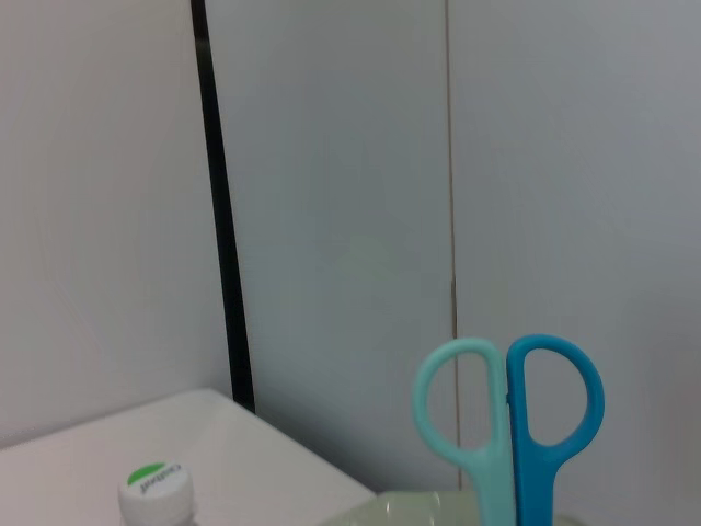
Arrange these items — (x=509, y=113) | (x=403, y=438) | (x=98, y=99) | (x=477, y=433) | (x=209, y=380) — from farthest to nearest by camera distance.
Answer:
1. (x=209, y=380)
2. (x=98, y=99)
3. (x=403, y=438)
4. (x=477, y=433)
5. (x=509, y=113)

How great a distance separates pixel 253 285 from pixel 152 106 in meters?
0.23

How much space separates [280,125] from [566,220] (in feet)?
1.15

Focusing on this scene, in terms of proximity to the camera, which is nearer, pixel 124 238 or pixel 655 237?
pixel 655 237

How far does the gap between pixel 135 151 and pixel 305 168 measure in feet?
0.71

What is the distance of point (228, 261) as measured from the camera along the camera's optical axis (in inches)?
32.56

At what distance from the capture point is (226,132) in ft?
2.53

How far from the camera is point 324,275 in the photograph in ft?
2.15

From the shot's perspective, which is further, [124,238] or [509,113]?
[124,238]

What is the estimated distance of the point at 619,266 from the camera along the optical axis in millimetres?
385

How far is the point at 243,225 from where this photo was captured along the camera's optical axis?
2.574 feet

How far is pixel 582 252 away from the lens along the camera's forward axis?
0.40 meters

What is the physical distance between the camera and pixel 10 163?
66.3cm

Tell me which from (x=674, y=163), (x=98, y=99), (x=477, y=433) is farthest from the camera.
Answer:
(x=98, y=99)

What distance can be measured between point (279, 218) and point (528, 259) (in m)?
0.34

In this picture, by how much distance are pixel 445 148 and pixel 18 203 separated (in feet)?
1.47

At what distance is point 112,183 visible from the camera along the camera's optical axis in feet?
2.38

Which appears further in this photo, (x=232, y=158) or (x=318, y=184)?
(x=232, y=158)

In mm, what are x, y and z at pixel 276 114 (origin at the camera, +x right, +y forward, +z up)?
(-82, 673, 152)

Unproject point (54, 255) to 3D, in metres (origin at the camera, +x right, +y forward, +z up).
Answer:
(-0.320, 0.705, 0.009)

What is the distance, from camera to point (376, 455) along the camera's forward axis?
0.64m

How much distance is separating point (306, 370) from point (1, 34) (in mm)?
449

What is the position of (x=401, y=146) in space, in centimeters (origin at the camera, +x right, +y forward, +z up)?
(3.4, 52.4, 9.3)
